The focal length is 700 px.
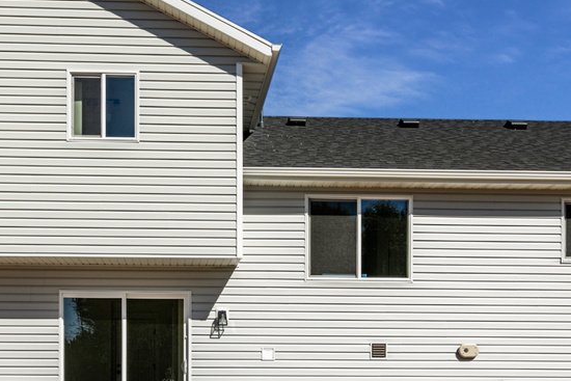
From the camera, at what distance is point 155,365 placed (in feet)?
33.7

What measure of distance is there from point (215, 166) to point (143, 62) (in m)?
1.79

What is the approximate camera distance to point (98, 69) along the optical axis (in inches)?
381

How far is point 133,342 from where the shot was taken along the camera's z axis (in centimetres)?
1022

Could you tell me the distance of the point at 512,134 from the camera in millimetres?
14190

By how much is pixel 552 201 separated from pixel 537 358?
97.9 inches

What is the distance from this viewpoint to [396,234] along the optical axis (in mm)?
11287

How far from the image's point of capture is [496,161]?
39.0 feet

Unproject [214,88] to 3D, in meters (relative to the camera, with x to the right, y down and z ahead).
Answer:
(-1.01, -1.43, 9.93)

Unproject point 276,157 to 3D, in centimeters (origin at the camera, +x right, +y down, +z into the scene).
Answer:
(-15, -53, 1131)

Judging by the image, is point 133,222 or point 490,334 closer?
point 133,222

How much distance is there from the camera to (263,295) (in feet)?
35.4

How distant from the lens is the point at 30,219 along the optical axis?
9233 millimetres

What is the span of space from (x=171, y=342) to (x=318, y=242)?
2.74 meters

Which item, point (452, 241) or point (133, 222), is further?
point (452, 241)

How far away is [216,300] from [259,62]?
3.58m

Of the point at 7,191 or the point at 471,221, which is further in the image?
the point at 471,221

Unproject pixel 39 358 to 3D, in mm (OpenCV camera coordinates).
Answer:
(-3608, 2475, 9937)

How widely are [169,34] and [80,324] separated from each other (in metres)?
4.44

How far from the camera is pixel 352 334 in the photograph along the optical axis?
10952 millimetres

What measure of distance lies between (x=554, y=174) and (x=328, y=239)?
3.57 m
